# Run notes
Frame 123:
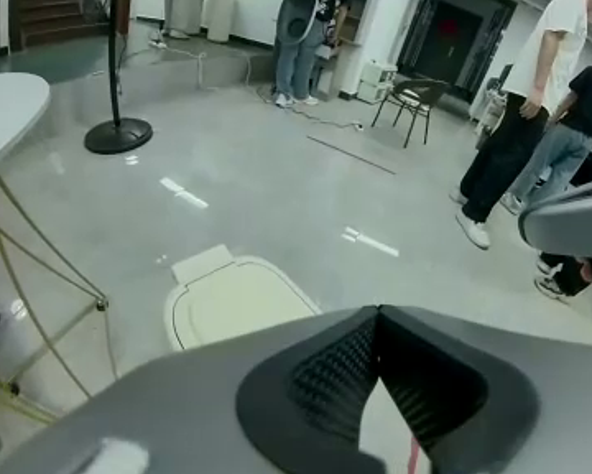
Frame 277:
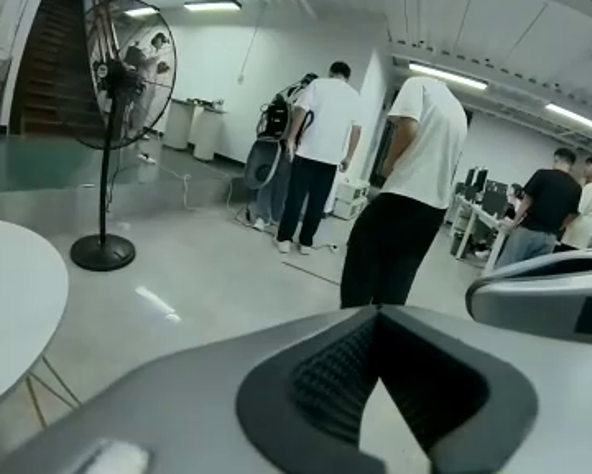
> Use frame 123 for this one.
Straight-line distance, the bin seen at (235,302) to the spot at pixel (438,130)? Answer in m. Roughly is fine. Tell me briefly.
Close to 3.3 meters.
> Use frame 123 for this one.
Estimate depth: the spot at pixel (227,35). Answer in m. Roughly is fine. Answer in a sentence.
It's about 2.8 meters away.
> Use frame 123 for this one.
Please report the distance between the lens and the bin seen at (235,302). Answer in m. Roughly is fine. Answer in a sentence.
That's 0.4 meters.
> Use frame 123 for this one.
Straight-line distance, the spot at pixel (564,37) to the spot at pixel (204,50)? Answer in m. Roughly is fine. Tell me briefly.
Roughly 3.1 meters in a straight line.
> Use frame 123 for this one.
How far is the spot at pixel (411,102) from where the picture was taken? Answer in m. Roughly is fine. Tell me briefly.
Close to 1.9 meters.
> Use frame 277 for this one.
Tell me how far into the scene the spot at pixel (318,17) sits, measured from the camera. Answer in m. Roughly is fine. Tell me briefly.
Roughly 2.7 meters.
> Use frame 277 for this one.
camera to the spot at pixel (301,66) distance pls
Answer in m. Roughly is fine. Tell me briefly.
Somewhere near 3.0 meters.
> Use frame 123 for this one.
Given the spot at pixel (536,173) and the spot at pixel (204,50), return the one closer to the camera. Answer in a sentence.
It's the spot at pixel (536,173).
